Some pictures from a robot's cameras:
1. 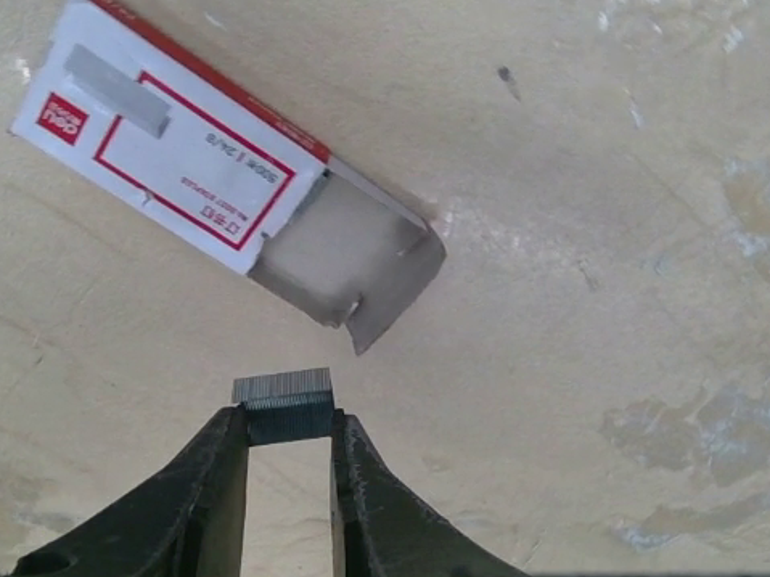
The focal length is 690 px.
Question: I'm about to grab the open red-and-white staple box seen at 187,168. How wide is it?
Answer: Around 4.0 cm across.

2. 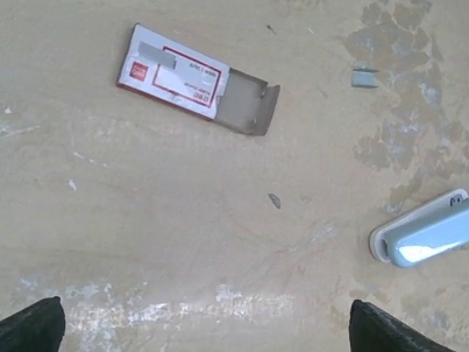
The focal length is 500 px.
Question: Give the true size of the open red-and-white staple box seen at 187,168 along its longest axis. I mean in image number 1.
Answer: About 10.6 cm, I think.

